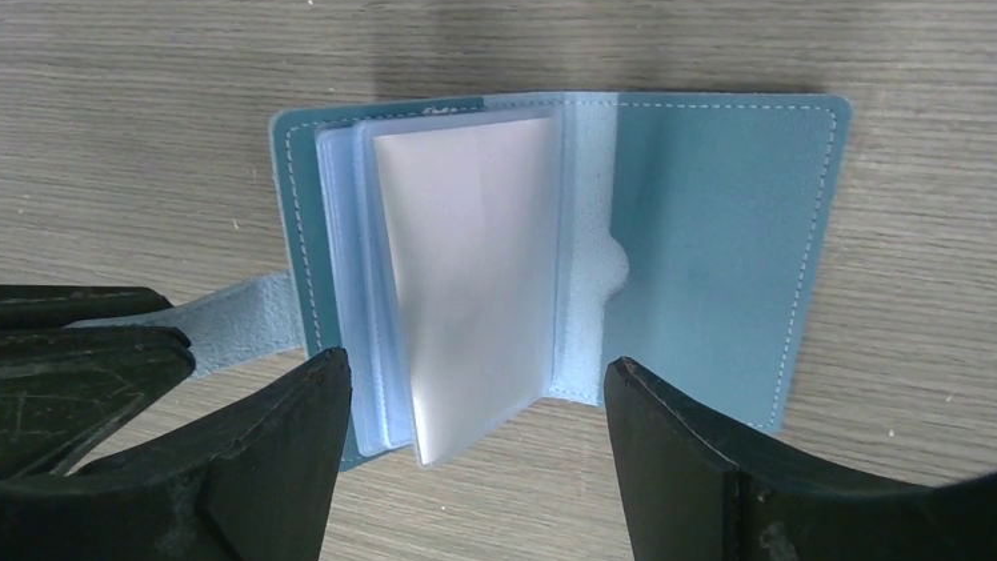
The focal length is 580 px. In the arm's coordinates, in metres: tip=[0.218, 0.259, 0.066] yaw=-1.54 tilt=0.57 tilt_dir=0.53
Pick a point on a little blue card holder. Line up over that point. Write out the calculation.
Little blue card holder: pixel (537, 235)
Going straight down, the gripper lands at: (508, 322)
Error right in the image ≈ 0.006 m
Error up in the image ≈ 0.025 m
Image right, in the arm's axes = (cos(yaw), sin(yaw)) = (cos(-1.54), sin(-1.54)) = (0.031, -1.000)
Image up, in the arm's axes = (-sin(yaw), cos(yaw)) = (1.000, 0.031)
Move = error right * image right + error up * image up = 0.006 * (0.031, -1.000) + 0.025 * (1.000, 0.031) = (0.025, -0.005) m
Target = tip + move = (0.218, 0.259) + (0.025, -0.005) = (0.243, 0.254) m
Length of the move = sqrt(0.025^2 + (-0.005)^2) = 0.025 m
Lined up before moving (within 0.02 m)? 0.025 >= 0.02, so no
